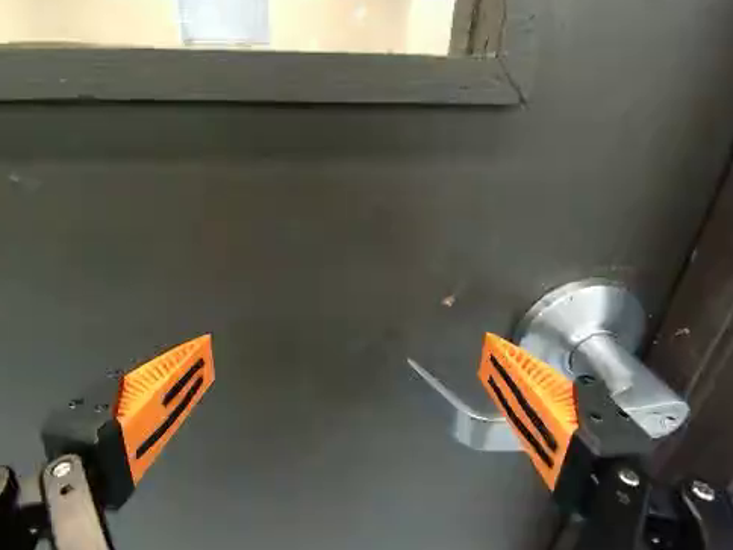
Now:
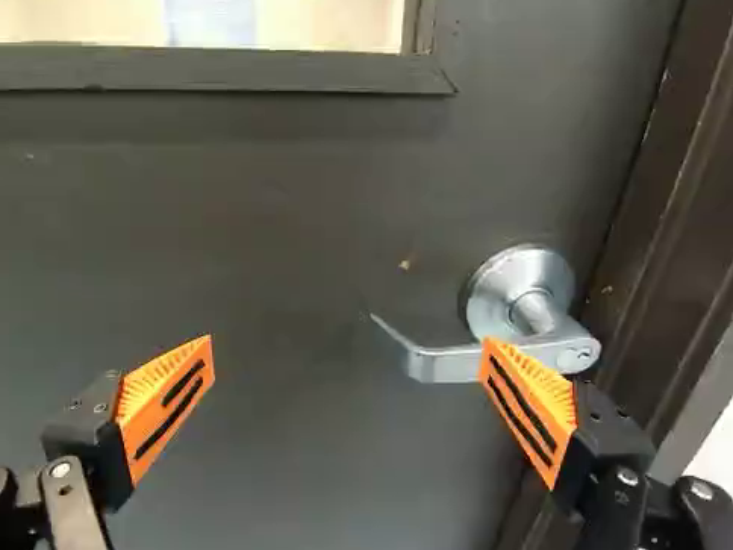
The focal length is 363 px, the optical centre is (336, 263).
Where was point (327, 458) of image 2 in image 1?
[352, 504]
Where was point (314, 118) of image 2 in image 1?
[351, 134]
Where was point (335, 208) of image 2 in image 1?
[371, 236]
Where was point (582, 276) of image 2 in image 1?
[653, 315]
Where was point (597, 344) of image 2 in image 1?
[685, 408]
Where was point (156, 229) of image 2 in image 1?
[168, 258]
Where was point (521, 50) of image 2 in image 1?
[600, 54]
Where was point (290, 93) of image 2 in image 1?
[323, 105]
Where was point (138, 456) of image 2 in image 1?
on the gripper
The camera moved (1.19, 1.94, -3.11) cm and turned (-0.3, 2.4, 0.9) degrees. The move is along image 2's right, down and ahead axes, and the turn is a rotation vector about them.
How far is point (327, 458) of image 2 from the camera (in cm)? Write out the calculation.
Match in image 1: (352, 504)
Lens distortion: small
With the camera's turn undone = (352, 504) rotated by (0.3, -2.4, -0.9) degrees = (341, 501)
Shift in y = 501 - 458 = 43 px
Pixels from centre = 501 - 263 = 238 px
Depth = (focal length * move down - pixels from centre * move ahead) / shift = (363 * 1.94 - 238 * (-3.11)) / 43 = (704.22 - (-740.18)) / 43 = 1444.4 / 43 = 33.6 cm
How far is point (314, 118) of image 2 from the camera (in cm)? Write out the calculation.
Match in image 1: (351, 134)
Lens distortion: small
With the camera's turn undone = (351, 134) rotated by (0.3, -2.4, -0.9) degrees = (334, 132)
Shift in x = 334 - 314 = 20 px
Pixels from centre = 334 - 336 = -2 px
Depth = (focal length * move right - pixels from centre * move ahead) / shift = (363 * 1.19 - (-2) * (-3.11)) / 20 = (431.97 - 6.22) / 20 = 425.75 / 20 = 21.3 cm
